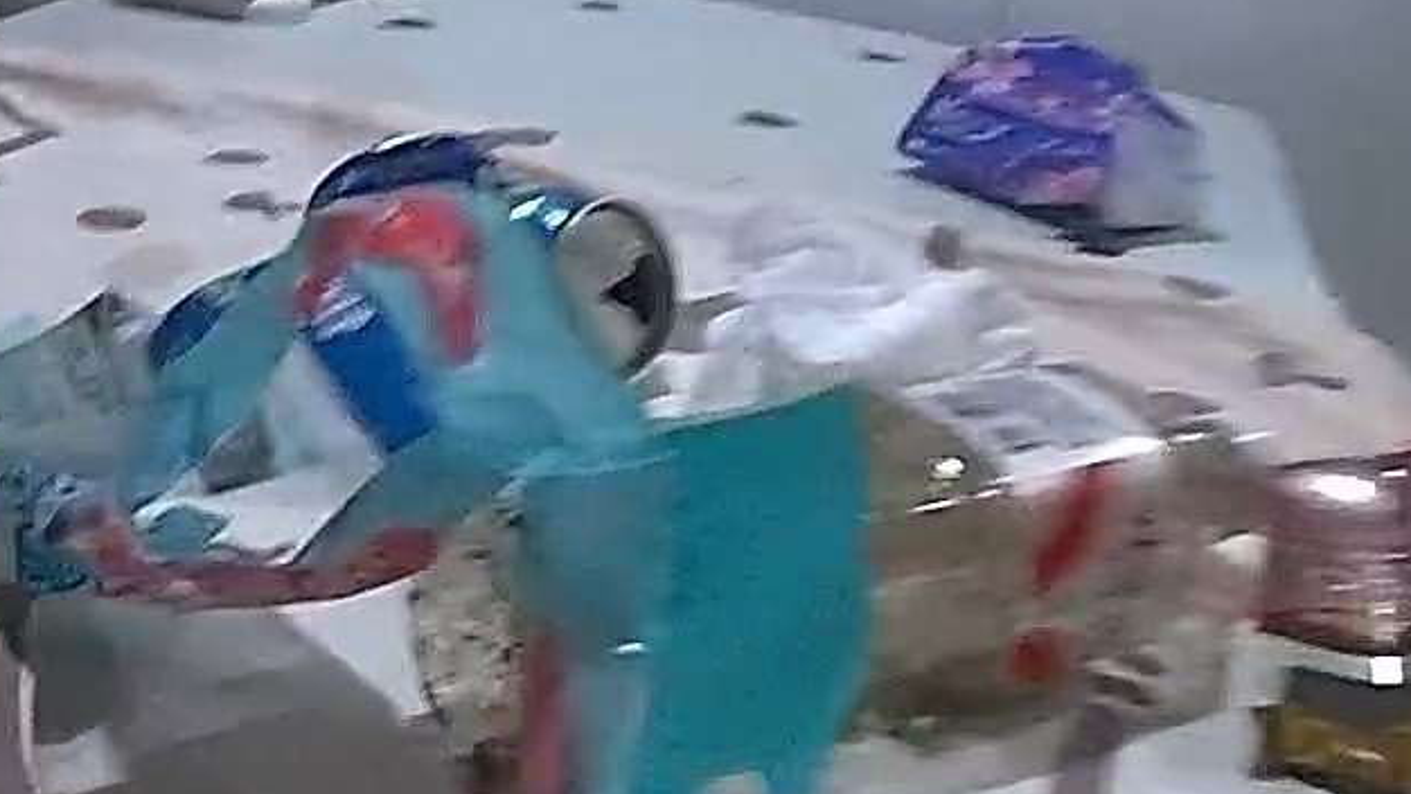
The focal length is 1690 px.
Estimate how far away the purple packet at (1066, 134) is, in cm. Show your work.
Actual size ≈ 13.6 cm
Opposite edges: (933, 83), (1208, 190)
Size in pixels = √((1208 - 933)² + (190 - 83)²) = 295 px
Distance from the camera = focal length · actual size / size in pixels = 1690 · 13.6 / 295 = 77.9 cm
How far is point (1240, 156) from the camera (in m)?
0.93
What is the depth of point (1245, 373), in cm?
57.1
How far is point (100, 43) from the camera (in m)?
0.83
